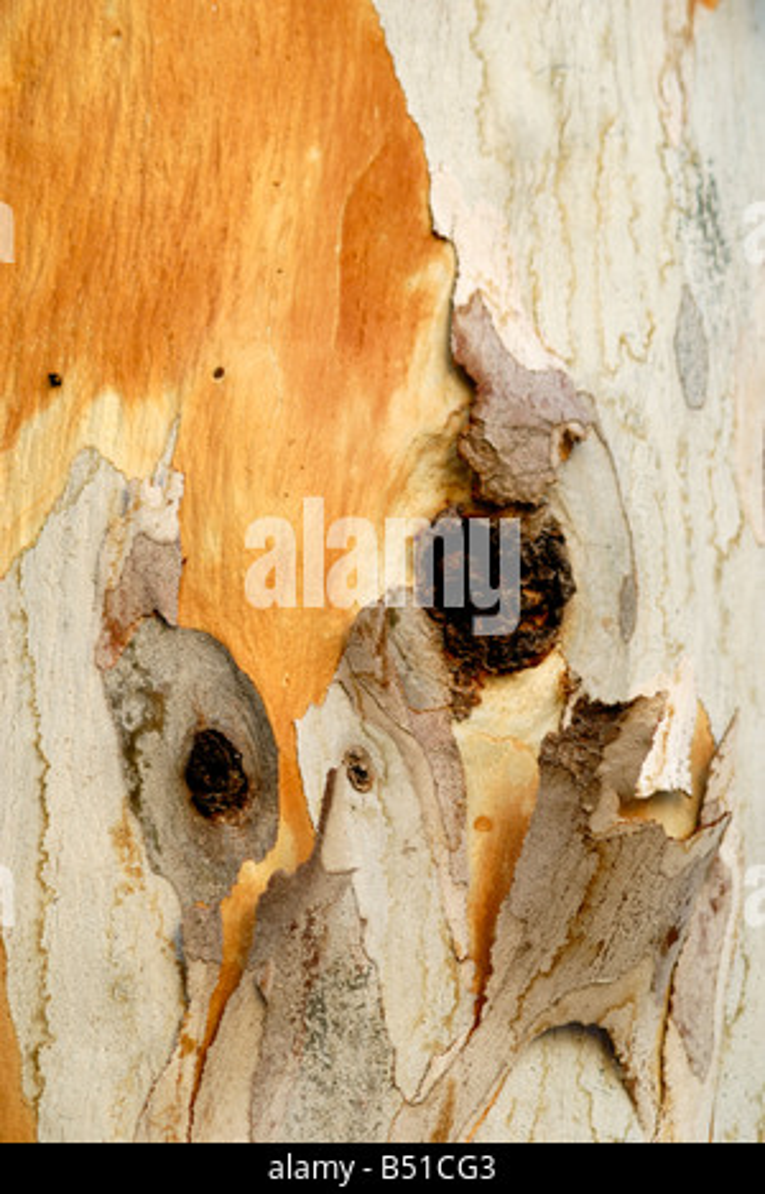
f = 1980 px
> Let me check the distance from the round bark knot at [534, 603] to pixel [281, 618].
About 0.069 metres, straight-line.
> How far apart are pixel [475, 531] and the peeling bark strip at [585, 932] in real space, point to point?
My estimate is 0.115 metres.
> Is the camera more than 1.1 metres away from the peeling bark strip at [585, 932]? Yes or no?
No
> Depth of pixel [281, 618] from the viewer?
Around 0.531 metres.
> What's the distance between pixel [337, 552] and pixel [110, 534]?
It comes to 0.061 metres.
> What's the camera's distance to the round bark knot at [534, 603]?
Around 0.536 metres.
